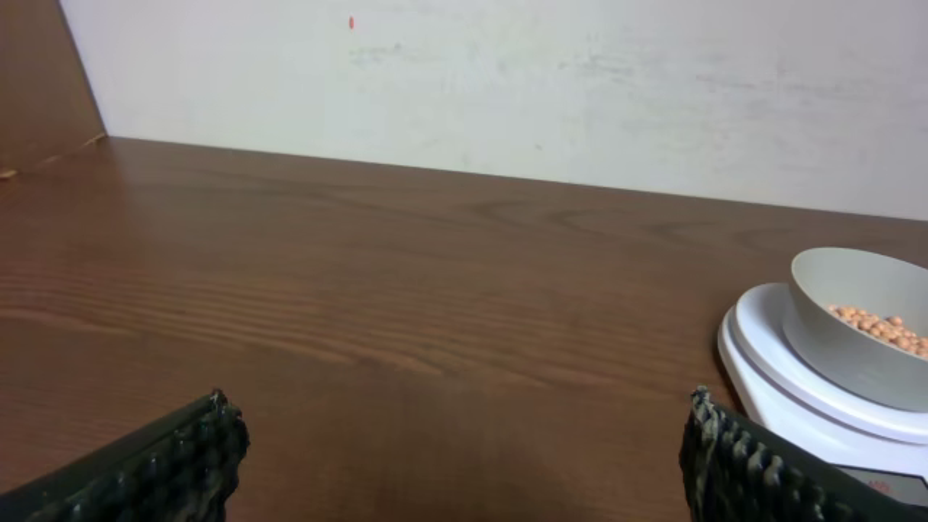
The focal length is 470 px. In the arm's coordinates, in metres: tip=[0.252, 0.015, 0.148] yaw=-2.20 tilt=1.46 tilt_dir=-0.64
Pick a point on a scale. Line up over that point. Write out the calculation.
Scale: pixel (864, 435)
Where the gripper would land: below the image
Gap right in the image ≈ 0.239 m
Gap up in the image ≈ 0.111 m
Image right, in the arm's axes = (cos(yaw), sin(yaw)) = (cos(-2.20), sin(-2.20)) = (-0.589, -0.808)
Image up, in the arm's axes = (-sin(yaw), cos(yaw)) = (0.808, -0.589)
Move = gap right × image right + gap up × image up = 0.239 × (-0.589, -0.808) + 0.111 × (0.808, -0.589) = (-0.051, -0.258) m
Target = tip + move = (0.252, 0.015) + (-0.051, -0.258) = (0.201, -0.243) m
Length of the move = √((-0.051)² + (-0.258)²) = 0.263 m
Lined up to begin with (within 0.02 m)? 0.263 ≥ 0.02, so no
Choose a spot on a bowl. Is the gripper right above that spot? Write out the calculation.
Bowl: pixel (843, 276)
Where the gripper would land: below the image
Gap right in the image ≈ 0.271 m
Gap up in the image ≈ 0.209 m
Image right, in the arm's axes = (cos(yaw), sin(yaw)) = (cos(-2.20), sin(-2.20)) = (-0.589, -0.808)
Image up, in the arm's axes = (-sin(yaw), cos(yaw)) = (0.808, -0.589)
Move = gap right × image right + gap up × image up = 0.271 × (-0.589, -0.808) + 0.209 × (0.808, -0.589) = (0.009, -0.342) m
Target = tip + move = (0.252, 0.015) + (0.009, -0.342) = (0.261, -0.327) m
Length of the move = √(0.009² + (-0.342)²) = 0.342 m
Lined up (within 0.02 m)? 0.342 ≥ 0.02, so no
